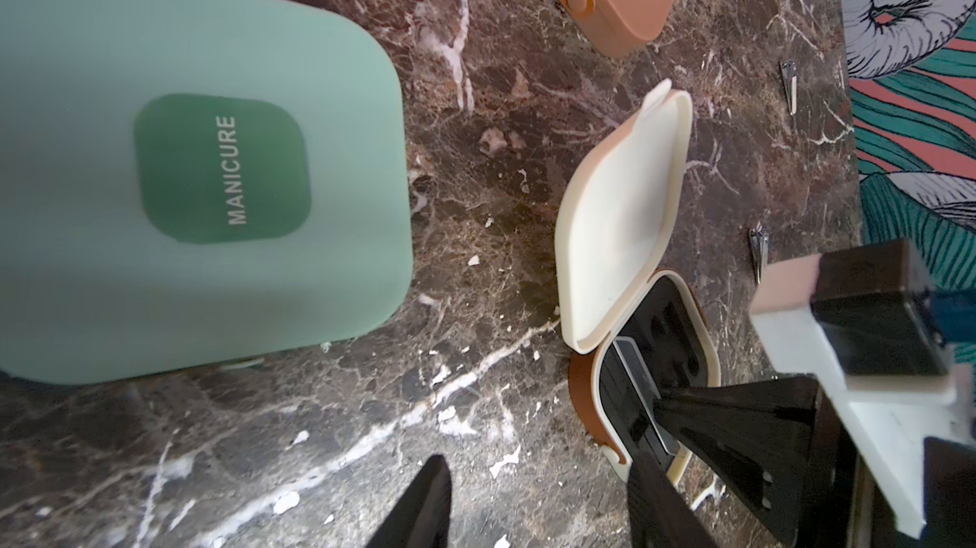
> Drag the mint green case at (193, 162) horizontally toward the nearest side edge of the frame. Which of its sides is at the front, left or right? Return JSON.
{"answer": "left"}
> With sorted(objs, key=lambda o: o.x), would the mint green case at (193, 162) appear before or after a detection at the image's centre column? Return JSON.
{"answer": "before"}
